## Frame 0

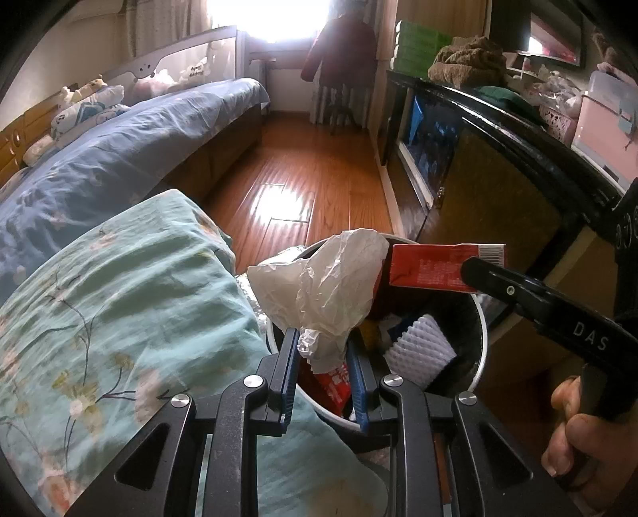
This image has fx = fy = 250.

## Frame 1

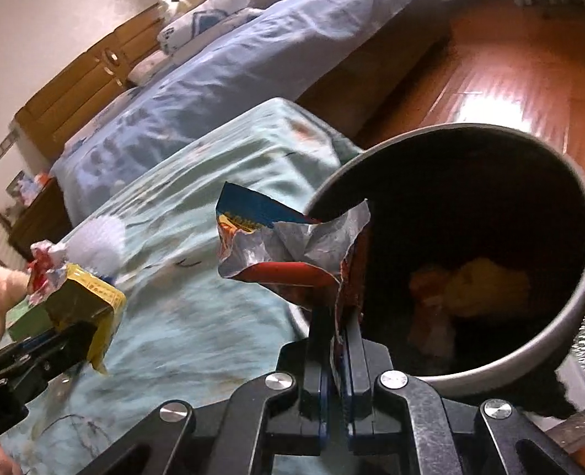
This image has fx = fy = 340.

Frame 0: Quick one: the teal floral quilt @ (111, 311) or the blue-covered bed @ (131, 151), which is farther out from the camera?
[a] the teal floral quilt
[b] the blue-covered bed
[b] the blue-covered bed

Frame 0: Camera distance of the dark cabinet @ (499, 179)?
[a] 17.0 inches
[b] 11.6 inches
[b] 11.6 inches

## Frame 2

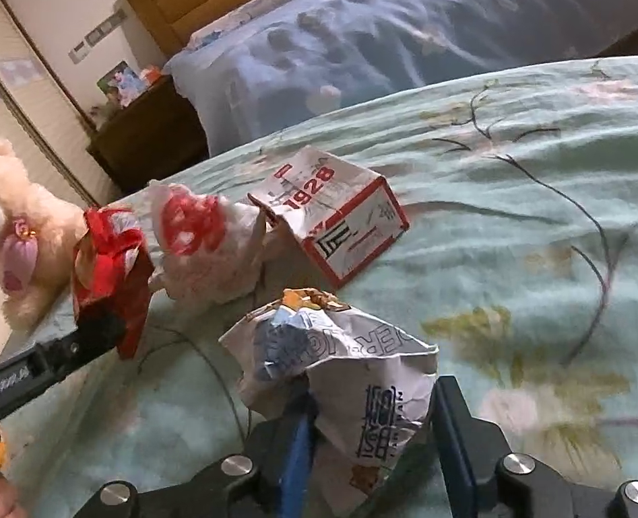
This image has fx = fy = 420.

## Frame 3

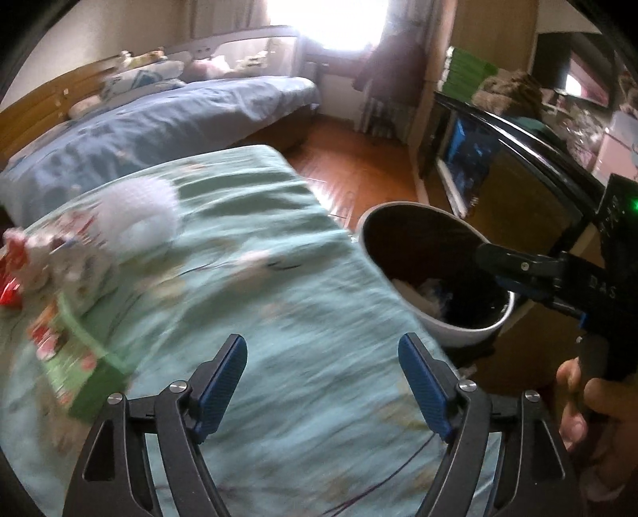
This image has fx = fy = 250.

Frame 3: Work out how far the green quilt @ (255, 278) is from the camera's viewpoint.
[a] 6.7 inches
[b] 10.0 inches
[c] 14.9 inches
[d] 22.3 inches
[a] 6.7 inches

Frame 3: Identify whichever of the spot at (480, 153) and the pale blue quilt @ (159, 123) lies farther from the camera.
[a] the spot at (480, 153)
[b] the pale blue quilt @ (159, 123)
[a] the spot at (480, 153)

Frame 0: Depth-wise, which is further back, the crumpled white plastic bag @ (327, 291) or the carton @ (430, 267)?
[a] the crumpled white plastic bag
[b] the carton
[b] the carton

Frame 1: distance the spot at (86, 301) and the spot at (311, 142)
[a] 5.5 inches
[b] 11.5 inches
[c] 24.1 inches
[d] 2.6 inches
[b] 11.5 inches

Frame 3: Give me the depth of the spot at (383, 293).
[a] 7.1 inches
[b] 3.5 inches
[a] 7.1 inches

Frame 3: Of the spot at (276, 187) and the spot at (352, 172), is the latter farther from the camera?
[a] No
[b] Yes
[b] Yes

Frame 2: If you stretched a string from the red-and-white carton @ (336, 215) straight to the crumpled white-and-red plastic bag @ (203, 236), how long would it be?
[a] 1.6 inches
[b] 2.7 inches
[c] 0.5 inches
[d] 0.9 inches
[b] 2.7 inches

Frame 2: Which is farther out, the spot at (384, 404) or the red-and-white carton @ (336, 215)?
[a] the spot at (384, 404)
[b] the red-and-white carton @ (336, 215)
[b] the red-and-white carton @ (336, 215)

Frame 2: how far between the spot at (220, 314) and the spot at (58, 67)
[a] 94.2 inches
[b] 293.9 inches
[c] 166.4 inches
[a] 94.2 inches

